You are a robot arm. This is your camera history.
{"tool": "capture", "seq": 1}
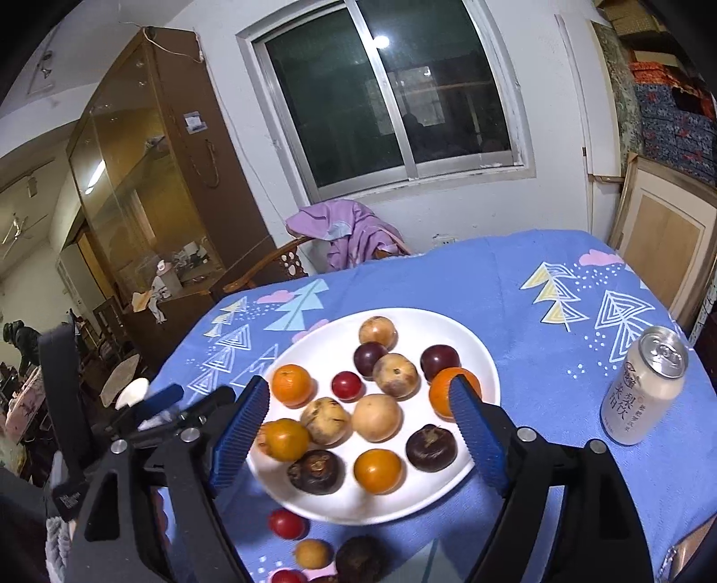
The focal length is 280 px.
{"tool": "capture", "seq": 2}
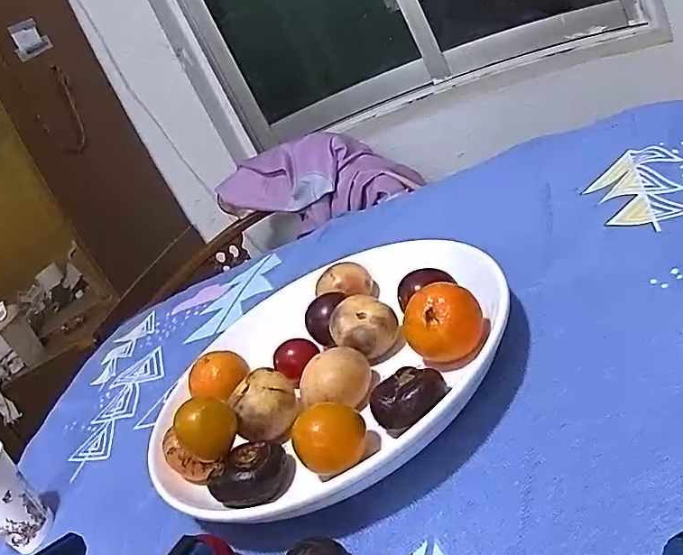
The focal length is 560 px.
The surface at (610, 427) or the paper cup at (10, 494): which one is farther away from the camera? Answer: It's the paper cup at (10, 494).
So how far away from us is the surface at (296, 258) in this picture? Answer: Roughly 0.594 m.
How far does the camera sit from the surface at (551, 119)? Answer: The surface at (551, 119) sits about 1.273 m away.
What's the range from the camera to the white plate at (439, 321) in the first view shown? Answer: Depth: 0.305 m.
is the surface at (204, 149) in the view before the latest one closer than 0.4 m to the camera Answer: nope
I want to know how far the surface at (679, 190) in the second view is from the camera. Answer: The surface at (679, 190) in the second view sits about 0.367 m away.
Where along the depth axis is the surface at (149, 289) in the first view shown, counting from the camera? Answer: The camera is 1.395 m from the surface at (149, 289) in the first view shown.
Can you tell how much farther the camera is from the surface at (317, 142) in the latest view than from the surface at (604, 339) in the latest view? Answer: Just about 0.894 m.
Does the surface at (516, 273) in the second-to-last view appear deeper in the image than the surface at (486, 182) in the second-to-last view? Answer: nope
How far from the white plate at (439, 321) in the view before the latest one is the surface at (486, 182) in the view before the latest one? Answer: 1.051 m or so.
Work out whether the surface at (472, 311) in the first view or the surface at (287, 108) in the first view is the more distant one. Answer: It's the surface at (287, 108) in the first view.
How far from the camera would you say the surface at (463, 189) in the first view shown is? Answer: The depth is 1.103 m.
